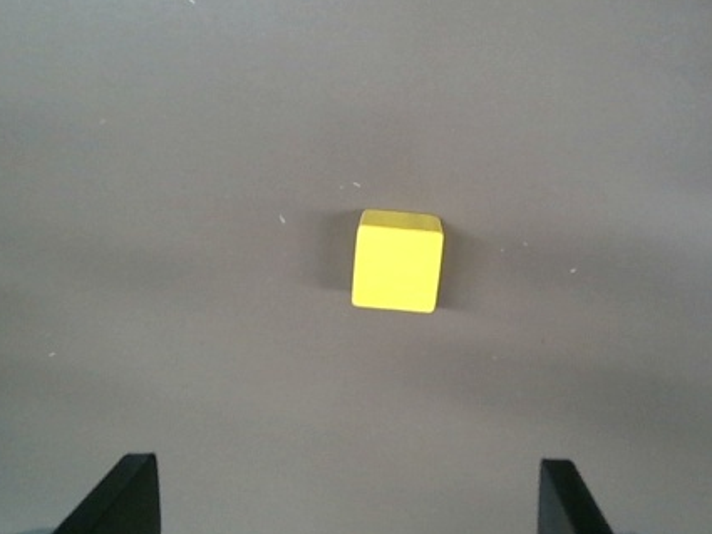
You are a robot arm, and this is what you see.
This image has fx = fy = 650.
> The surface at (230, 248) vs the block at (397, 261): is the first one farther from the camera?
Yes
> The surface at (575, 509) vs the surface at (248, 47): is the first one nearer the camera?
Yes
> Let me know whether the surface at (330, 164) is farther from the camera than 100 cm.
No
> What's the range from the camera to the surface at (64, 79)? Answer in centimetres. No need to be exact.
~41 cm
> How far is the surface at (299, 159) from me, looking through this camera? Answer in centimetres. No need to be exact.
~41 cm
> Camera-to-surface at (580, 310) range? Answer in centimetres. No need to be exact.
~42 cm
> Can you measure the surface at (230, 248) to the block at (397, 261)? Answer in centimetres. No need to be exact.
~12 cm
